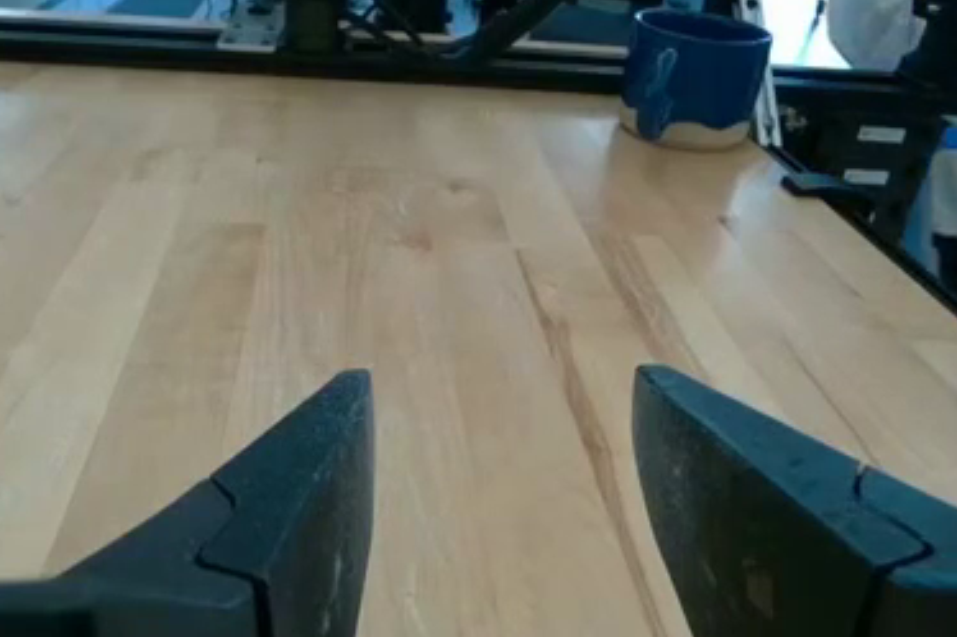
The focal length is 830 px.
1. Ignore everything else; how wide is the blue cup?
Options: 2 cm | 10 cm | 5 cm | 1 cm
10 cm
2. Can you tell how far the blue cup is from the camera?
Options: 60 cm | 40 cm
60 cm
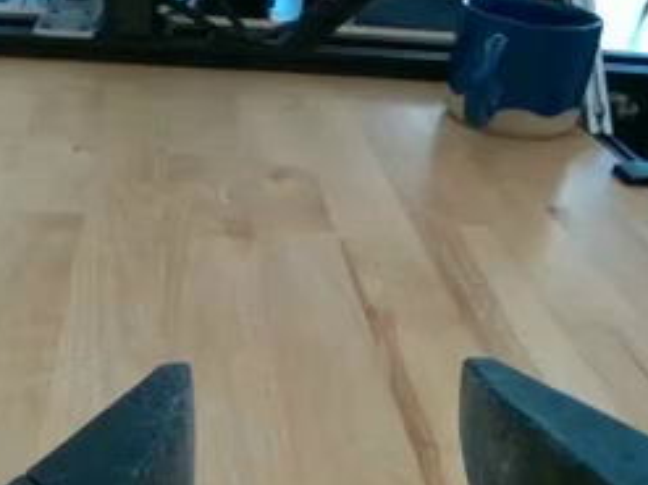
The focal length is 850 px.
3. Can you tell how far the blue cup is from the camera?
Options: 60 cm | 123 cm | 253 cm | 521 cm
60 cm
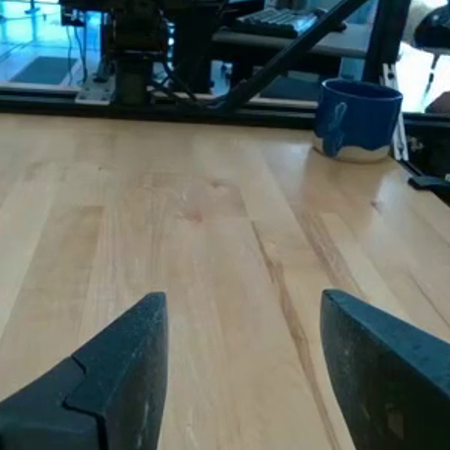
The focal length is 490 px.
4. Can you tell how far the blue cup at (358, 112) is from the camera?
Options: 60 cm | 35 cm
60 cm
